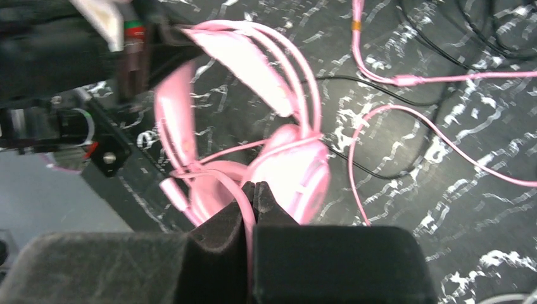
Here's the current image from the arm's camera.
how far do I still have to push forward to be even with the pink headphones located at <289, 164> 0.052 m
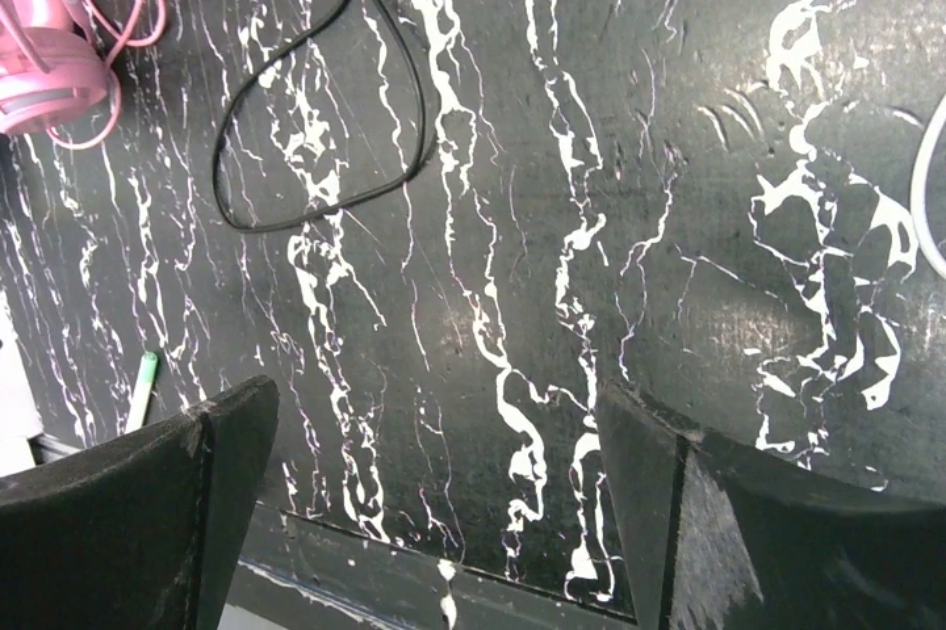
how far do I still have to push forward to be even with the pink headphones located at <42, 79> 0.282 m
